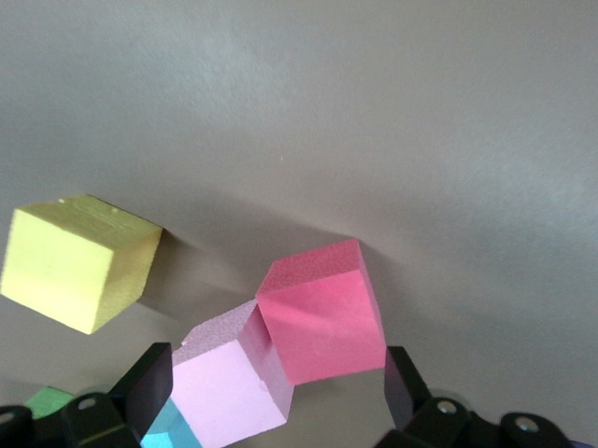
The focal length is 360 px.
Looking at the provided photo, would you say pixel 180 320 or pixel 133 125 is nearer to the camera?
pixel 133 125

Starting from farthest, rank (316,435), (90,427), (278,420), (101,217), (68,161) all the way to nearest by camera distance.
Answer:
(316,435) > (68,161) > (101,217) > (278,420) > (90,427)

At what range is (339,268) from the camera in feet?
0.651

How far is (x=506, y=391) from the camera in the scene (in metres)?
0.259

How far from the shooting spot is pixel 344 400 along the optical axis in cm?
27.6

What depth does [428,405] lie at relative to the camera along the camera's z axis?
0.107 metres

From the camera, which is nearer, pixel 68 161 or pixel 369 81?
pixel 369 81

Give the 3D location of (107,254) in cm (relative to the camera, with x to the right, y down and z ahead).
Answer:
(-11.0, 1.5, 20.4)

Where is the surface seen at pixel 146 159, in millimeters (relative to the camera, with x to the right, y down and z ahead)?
(-107, -48, 249)

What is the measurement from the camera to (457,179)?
9.01 inches

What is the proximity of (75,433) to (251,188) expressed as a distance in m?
0.176

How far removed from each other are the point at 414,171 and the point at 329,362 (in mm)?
128

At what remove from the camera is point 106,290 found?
216 mm

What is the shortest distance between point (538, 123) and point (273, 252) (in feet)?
0.607

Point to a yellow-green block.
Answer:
(76, 262)

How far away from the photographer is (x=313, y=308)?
0.643 ft

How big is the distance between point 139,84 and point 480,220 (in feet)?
0.789

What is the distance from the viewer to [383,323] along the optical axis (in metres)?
0.257
